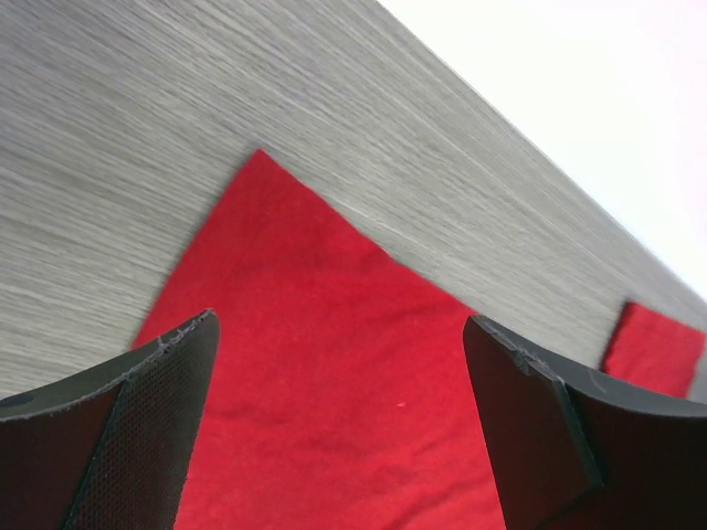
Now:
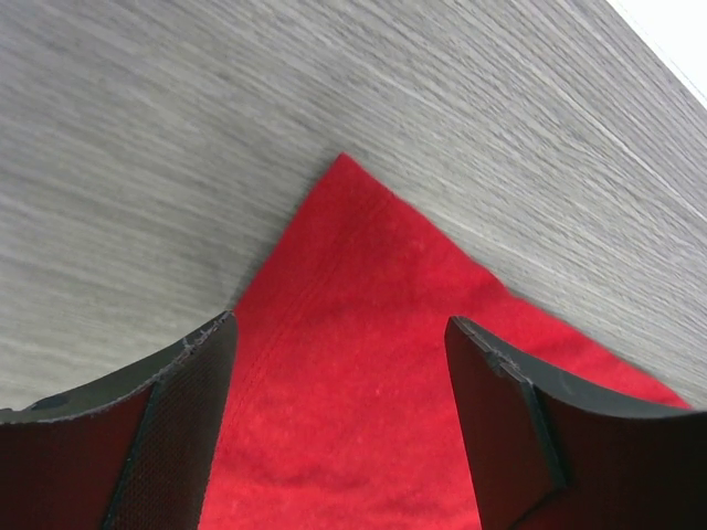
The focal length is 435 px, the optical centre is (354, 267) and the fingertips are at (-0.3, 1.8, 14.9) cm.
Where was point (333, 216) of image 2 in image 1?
[252, 195]
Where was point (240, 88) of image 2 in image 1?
[183, 101]
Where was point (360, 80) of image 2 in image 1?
[270, 100]
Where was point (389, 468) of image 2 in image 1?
[308, 409]
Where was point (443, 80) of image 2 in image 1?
[330, 103]
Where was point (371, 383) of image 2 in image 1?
[289, 331]
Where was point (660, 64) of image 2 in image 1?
[484, 101]
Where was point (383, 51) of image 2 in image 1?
[285, 81]
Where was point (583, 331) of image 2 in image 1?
[457, 297]
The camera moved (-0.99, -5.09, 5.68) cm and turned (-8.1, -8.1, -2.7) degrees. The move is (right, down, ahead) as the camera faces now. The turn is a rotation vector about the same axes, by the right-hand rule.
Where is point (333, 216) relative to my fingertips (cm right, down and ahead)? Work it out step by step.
Match in image 1: (252, 195)
Lens distortion: small
Corrected for the turn = (252, 195) rotated by (8.1, 8.1, 2.7) degrees = (318, 129)
Disparity in y = 129 − 216 = -87 px
Pixels from centre = 129 − 267 = -138 px
Depth = (focal length × move down − pixels from centre × move ahead) / disparity = (435 × (-5.09) − (-138) × 5.68) / (-87) = (-2214.15 − (-783.84)) / (-87) = -1430.31 / (-87) = 16.4 cm
Right of the camera = (x − centre x) × depth / focal length = (333 − 354) × 16.4 / 435 = -0.8 cm
Down from the camera = (y − centre y) × depth / focal length = (216 − 267) × 16.4 / 435 = -1.9 cm
From the fingertips = (right, down, depth) − fingertips = (-0.8, -1.9, 16.4) − (-0.3, 1.8, 14.9) = (-0.5, -3.7, 1.5) cm
Is that point where the fingertips would close? no
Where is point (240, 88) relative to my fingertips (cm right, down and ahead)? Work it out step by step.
Match in image 1: (183, 101)
Lens distortion: small
Corrected for the turn = (183, 101) rotated by (8.1, 8.1, 2.7) degrees = (251, 29)
Disparity in y = 29 − 88 = -59 px
Pixels from centre = 29 − 267 = -238 px
Depth = (focal length × move down − pixels from centre × move ahead) / disparity = (435 × (-5.09) − (-238) × 5.68) / (-59) = (-2214.15 − (-1351.84)) / (-59) = -862.31 / (-59) = 14.6 cm
Right of the camera = (x − centre x) × depth / focal length = (240 − 354) × 14.6 / 435 = -3.8 cm
Down from the camera = (y − centre y) × depth / focal length = (88 − 267) × 14.6 / 435 = -6.0 cm
From the fingertips = (right, down, depth) − fingertips = (-3.8, -6.0, 14.6) − (-0.3, 1.8, 14.9) = (-3.5, -7.8, -0.3) cm
Is that point where the fingertips would close? no
